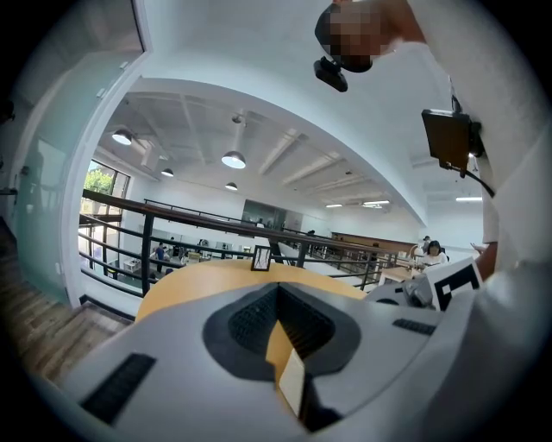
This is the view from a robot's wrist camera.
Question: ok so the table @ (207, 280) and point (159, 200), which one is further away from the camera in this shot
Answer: That would be point (159, 200).

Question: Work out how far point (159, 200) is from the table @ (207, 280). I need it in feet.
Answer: Just about 20.1 feet.

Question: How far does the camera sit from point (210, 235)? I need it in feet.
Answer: About 18.1 feet.

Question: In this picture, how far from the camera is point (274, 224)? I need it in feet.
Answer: Maybe 20.3 feet.

